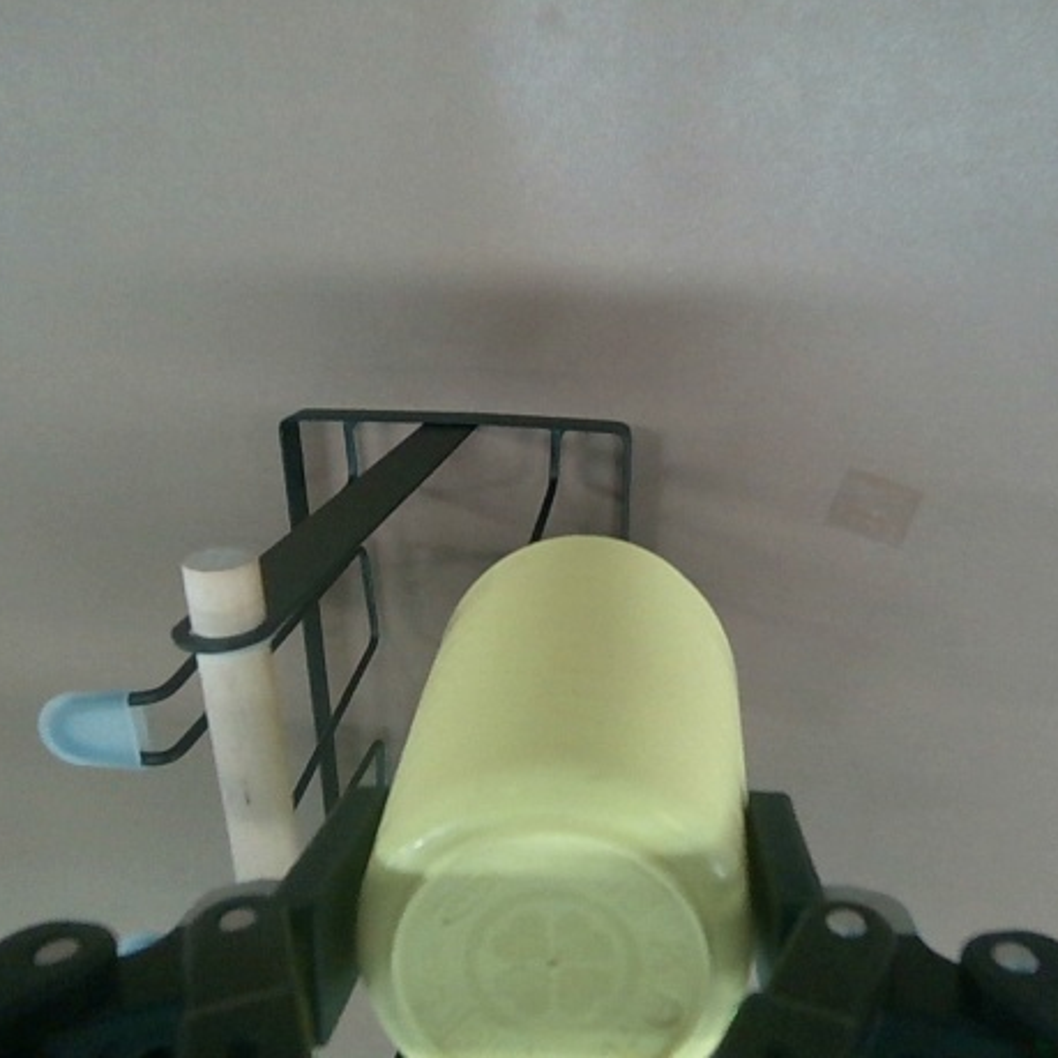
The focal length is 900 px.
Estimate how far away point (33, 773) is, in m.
0.41
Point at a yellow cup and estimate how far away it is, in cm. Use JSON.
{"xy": [558, 897], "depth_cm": 12.1}
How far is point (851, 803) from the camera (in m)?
0.38
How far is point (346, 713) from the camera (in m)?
0.38
